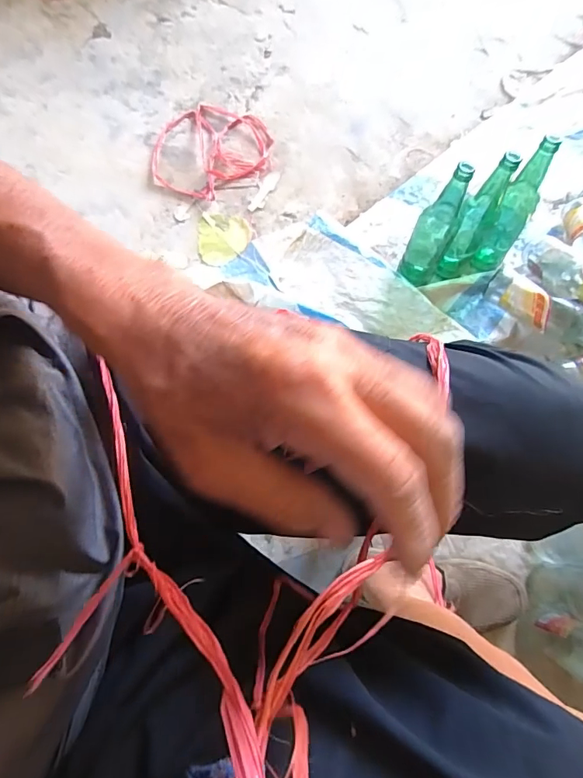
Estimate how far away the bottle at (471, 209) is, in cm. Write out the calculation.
Endpoints: (509, 152), (440, 279)
True span ~ 24.6 cm
Span in the image = sqrt((509 - 440)**2 + (279 - 152)**2) = 145 px
Focal length ~ 440 px
Depth = focal length * true span / span in the image = 440 * 24.6 / 145 = 74.6 cm
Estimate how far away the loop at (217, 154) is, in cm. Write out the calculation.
Endpoints: (151, 153), (270, 152)
True span ~ 25.7 cm
Span in the image = sqrt((270 - 151)**2 + (153 - 152)**2) = 119 px
Depth = focal length * true span / span in the image = 440 * 25.7 / 119 = 95.0 cm
